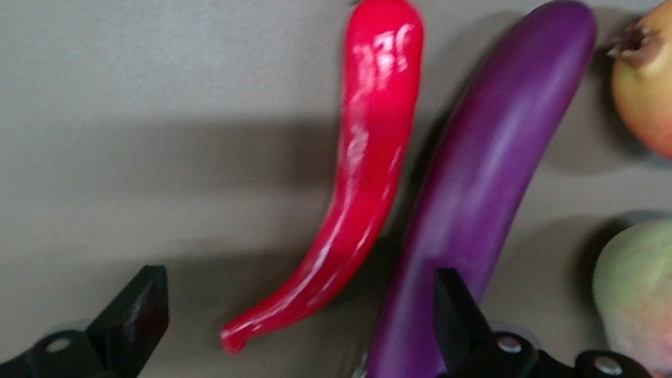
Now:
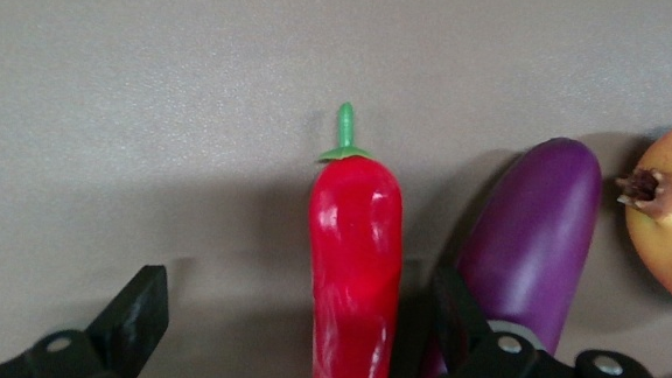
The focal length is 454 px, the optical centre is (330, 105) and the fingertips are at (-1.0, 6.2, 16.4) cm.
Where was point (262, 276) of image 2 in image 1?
[296, 101]
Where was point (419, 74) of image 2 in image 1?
out of view
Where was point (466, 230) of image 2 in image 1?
[471, 75]
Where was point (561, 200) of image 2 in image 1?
[559, 49]
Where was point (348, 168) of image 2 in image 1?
[381, 2]
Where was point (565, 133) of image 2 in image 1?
out of view
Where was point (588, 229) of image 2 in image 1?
[576, 78]
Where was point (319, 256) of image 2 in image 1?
[351, 73]
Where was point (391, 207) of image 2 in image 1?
[415, 38]
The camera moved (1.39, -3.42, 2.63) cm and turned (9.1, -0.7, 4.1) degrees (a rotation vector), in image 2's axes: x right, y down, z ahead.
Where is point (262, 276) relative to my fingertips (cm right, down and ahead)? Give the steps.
In image 1: (296, 101)
Lens distortion: small
Without the rotation = (296, 101) rotated by (-9.1, 0.7, -4.1) degrees = (304, 176)
Disparity in y = 176 − 276 = -100 px
Pixels from centre = 176 − 105 = 71 px
Depth = (focal length × move down − pixels from centre × move ahead) / disparity = (454 × (-3.42) − 71 × 2.63) / (-100) = (-1552.68 − 186.73) / (-100) = -1739.41 / (-100) = 17.4 cm
Right of the camera = (x − centre x) × depth / focal length = (262 − 330) × 17.4 / 454 = -2.6 cm
Down from the camera = (y − centre y) × depth / focal length = (276 − 105) × 17.4 / 454 = 6.6 cm
From the fingertips = (right, down, depth) − fingertips = (-2.6, 6.6, 17.4) − (-1.0, 6.2, 16.4) = (-1.6, 0.4, 1.0) cm
Between the fingers? maybe
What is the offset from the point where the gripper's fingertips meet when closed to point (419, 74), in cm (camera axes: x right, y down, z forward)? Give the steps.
In image 1: out of view, so can't triangulate
Estimated depth ≈ 18.3 cm
Right of the camera = (x − centre x) × depth / focal length = (419 − 330) × 18.3 / 454 = 3.6 cm
Down from the camera = (y − centre y) × depth / focal length = (74 − 105) × 18.3 / 454 = -1.2 cm
From the fingertips = (right, down, depth) − fingertips = (3.6, -1.2, 18.3) − (-1.0, 6.2, 16.4) = (4.6, -7.4, 1.9) cm
Between the fingers? no
